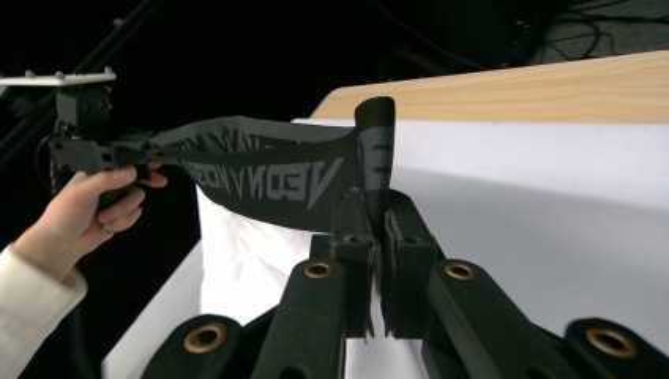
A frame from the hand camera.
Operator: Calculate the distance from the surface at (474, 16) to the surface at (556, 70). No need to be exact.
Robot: 110 cm
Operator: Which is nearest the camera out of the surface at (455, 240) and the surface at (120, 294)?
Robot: The surface at (455, 240)
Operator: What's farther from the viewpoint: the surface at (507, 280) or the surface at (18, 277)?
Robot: The surface at (18, 277)
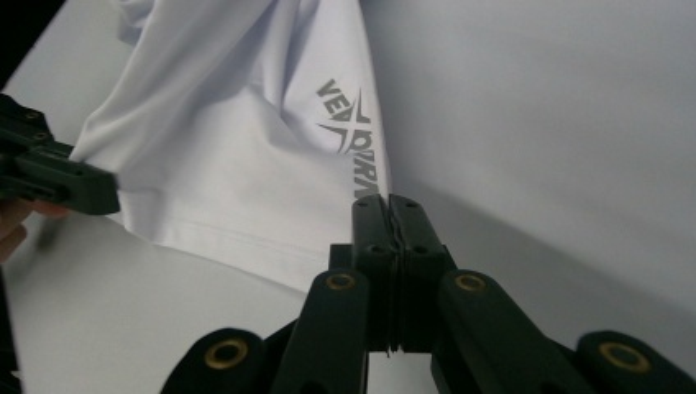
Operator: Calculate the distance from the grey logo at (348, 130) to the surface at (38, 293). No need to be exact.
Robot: 24 cm
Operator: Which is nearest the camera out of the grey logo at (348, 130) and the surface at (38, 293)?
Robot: The grey logo at (348, 130)
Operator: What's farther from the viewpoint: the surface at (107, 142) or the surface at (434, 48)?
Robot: The surface at (107, 142)
